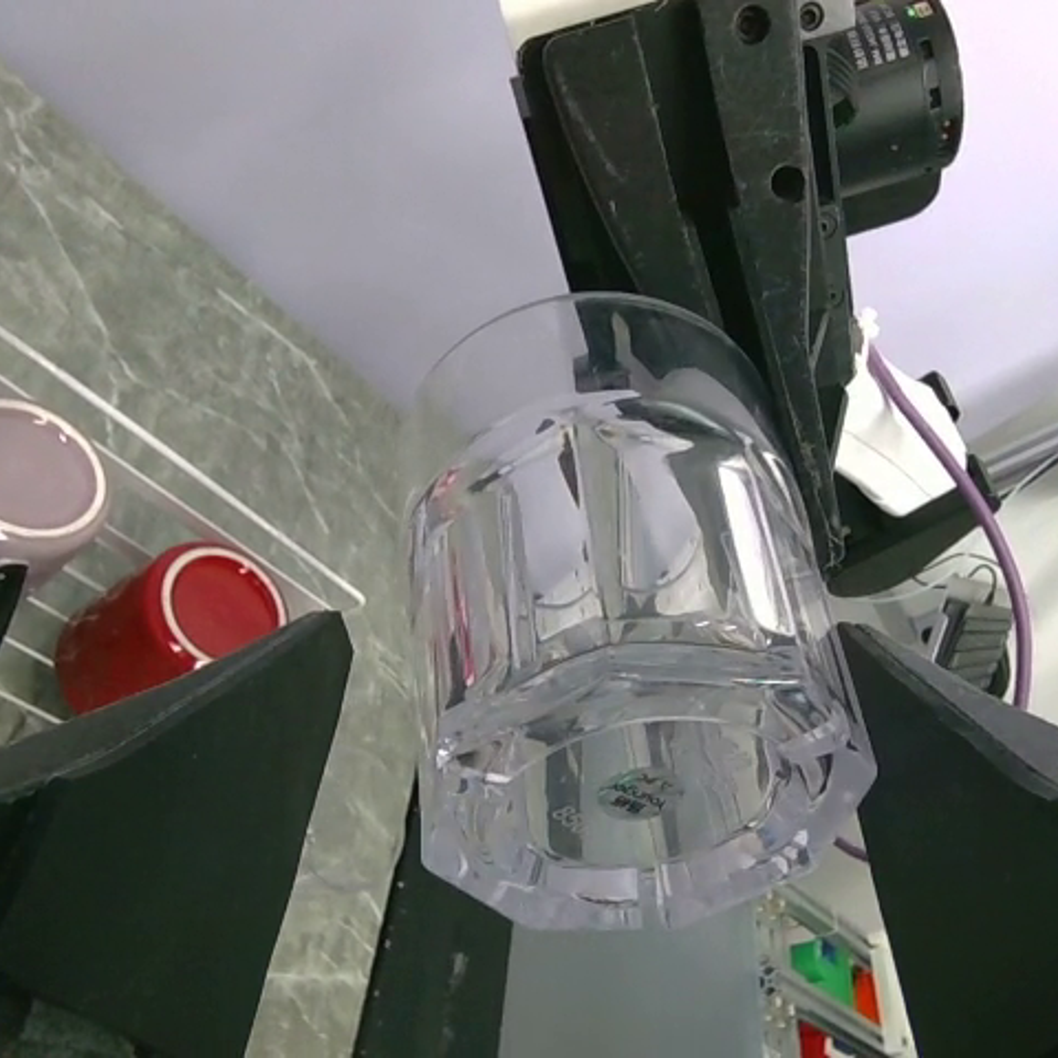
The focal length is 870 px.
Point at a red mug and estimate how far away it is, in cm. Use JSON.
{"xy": [199, 600], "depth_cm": 43.1}
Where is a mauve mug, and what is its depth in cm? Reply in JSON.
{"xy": [14, 486], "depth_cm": 37.9}
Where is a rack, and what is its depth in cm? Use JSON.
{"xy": [166, 505], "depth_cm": 59.2}
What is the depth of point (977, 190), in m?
0.748
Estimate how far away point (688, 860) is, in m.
0.124
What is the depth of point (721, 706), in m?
0.111
